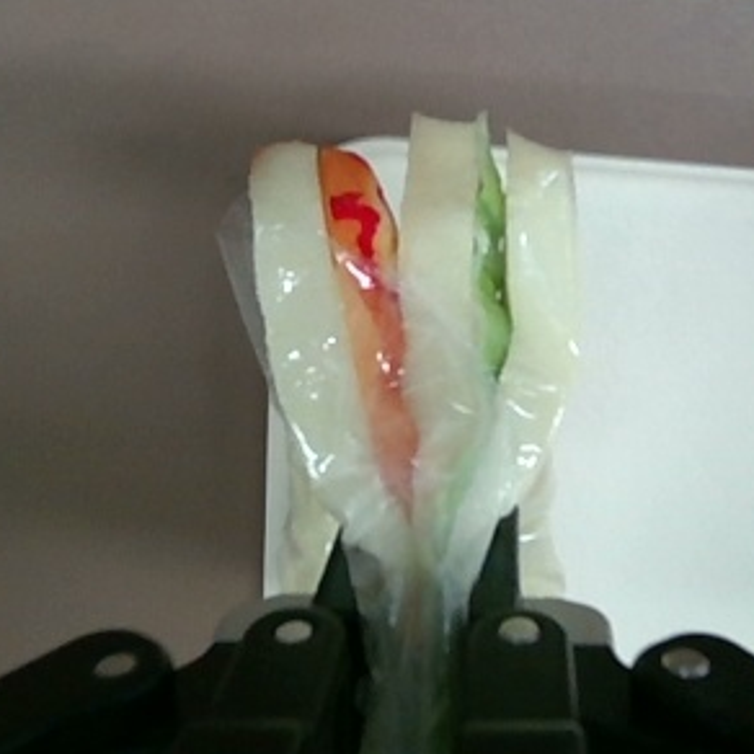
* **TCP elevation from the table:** 16 cm
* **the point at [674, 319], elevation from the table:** 0 cm
